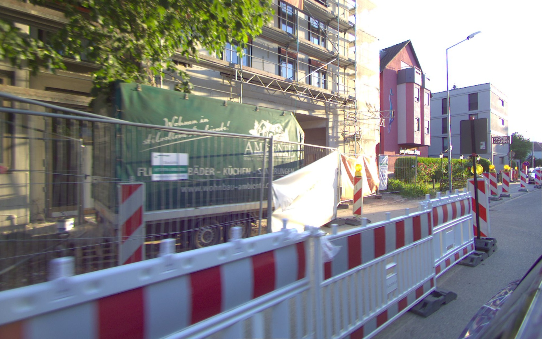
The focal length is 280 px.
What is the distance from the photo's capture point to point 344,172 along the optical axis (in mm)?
10663

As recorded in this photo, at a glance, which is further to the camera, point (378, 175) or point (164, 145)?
point (378, 175)

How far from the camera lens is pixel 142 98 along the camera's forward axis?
4.04 metres

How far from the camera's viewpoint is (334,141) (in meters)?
16.3

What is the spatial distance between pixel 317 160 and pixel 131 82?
151 inches

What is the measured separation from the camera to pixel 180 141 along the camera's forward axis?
4.32 metres

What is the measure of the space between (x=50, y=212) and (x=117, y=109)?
23.0ft

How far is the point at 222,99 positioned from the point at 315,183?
2.58 meters

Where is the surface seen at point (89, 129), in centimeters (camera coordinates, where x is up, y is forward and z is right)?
(34, 272, -173)

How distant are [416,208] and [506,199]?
5.91 m

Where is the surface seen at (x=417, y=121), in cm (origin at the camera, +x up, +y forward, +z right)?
(410, 2648, 1415)

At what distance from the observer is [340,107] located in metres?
16.7

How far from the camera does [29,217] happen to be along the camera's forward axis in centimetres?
802

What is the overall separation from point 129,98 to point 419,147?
104 feet

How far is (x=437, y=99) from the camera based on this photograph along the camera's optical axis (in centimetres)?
4387

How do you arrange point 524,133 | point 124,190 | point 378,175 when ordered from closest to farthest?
point 124,190 → point 378,175 → point 524,133

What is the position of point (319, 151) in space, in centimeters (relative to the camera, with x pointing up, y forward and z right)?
(90, 1807, 338)

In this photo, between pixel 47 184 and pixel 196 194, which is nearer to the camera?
pixel 196 194

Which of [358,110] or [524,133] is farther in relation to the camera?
[524,133]

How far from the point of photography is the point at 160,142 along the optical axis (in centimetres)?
423

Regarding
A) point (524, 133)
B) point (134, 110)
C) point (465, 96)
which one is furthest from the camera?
point (524, 133)

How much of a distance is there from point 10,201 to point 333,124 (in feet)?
46.4

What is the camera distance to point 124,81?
385cm
